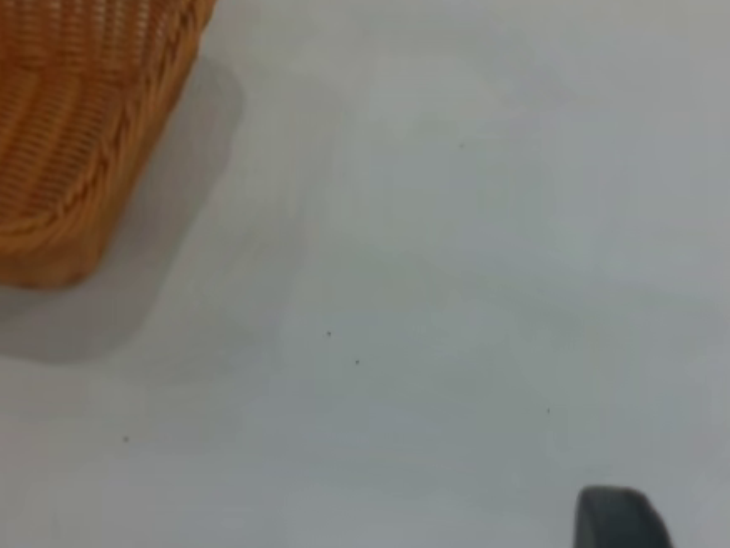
### camera to the point at (47,109) distance pls
Measure in centimeters. Roughly is fine.
~53 centimeters.

### How far off is the point at (2,149) from the point at (518,87)? Measure in centimeters. Roughly is fine.
~27 centimeters.

### In this picture, how far from the camera is the point at (2,149)? Measure in centimeters. Roughly is fine.
~51 centimeters.

### How far back from the lens is the point at (239,104)? Measure in centimeters. Roughly is fine.
~55 centimeters.

### Estimate the true distance between the point at (197,391) and the point at (653,109). Measure in centimeters. Roughly is fine.
~29 centimeters.

### Work out how far the point at (239,104) is from the point at (657,141). Measure in centimeters. Roughly is fine.
~22 centimeters.

### Compare the depth of the point at (657,141) and the point at (197,391); which is closer to the camera?
The point at (197,391).

